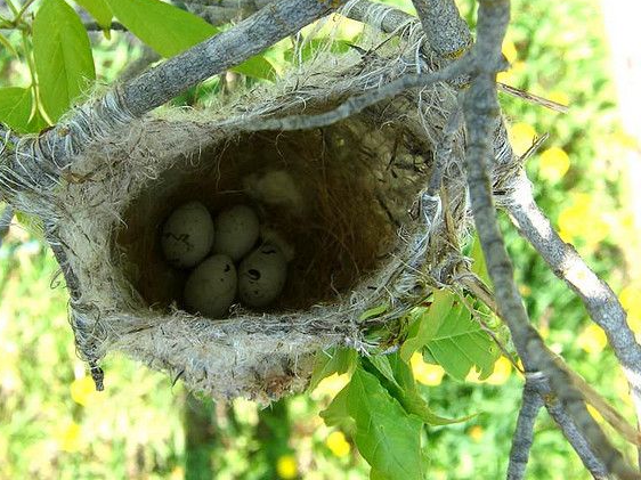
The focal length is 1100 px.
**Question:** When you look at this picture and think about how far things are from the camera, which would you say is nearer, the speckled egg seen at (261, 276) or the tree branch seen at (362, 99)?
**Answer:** The tree branch

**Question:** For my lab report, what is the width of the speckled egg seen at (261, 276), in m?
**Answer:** 0.016 meters

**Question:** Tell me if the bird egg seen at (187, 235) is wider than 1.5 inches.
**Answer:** No

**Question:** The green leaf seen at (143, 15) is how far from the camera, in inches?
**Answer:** 10.0 inches

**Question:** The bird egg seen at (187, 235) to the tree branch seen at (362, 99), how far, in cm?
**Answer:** 16.4 centimeters

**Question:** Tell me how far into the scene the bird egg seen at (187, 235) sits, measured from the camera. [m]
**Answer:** 0.359 meters

